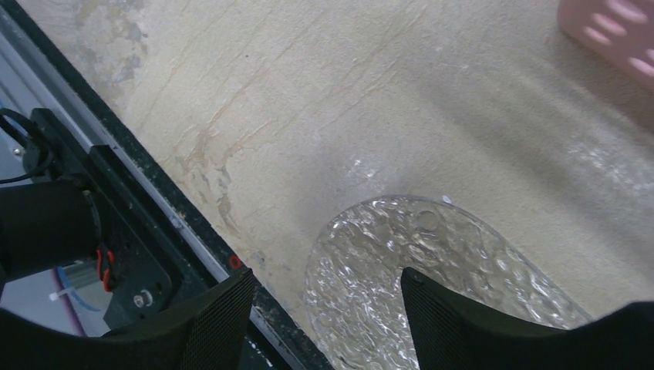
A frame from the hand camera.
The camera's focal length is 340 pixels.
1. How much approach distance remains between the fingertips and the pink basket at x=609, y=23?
About 2.9cm.
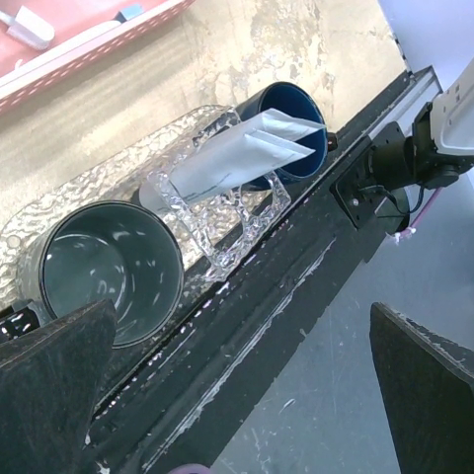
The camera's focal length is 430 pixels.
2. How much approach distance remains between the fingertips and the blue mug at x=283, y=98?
About 28.1cm.
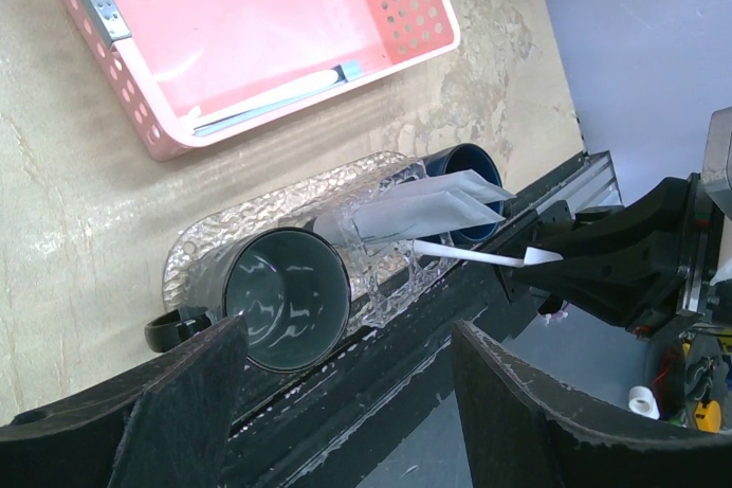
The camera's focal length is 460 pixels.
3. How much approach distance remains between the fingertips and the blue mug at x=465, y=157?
About 26.8cm.
